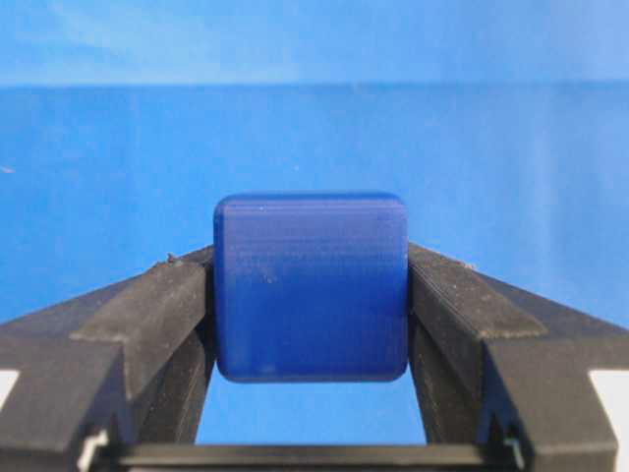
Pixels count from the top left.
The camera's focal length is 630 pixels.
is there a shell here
No.

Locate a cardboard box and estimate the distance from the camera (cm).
No cardboard box visible.

At which pixel can you see the blue block, and how far away, in cm?
column 312, row 285, 13.2 cm

